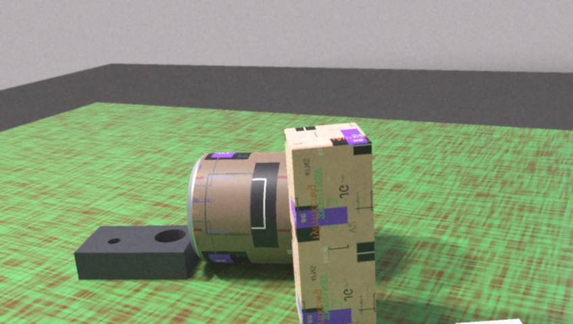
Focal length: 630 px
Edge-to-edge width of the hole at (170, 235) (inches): 0.8 in
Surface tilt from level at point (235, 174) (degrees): 34 deg
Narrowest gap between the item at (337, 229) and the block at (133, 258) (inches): 3.2 in
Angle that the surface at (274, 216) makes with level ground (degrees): 75 deg
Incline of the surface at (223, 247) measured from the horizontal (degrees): 69 deg
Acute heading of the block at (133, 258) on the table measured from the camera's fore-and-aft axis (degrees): 82 deg
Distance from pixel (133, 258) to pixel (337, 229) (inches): 6.2 in
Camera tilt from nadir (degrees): 72 deg
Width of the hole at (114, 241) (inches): 0.3 in
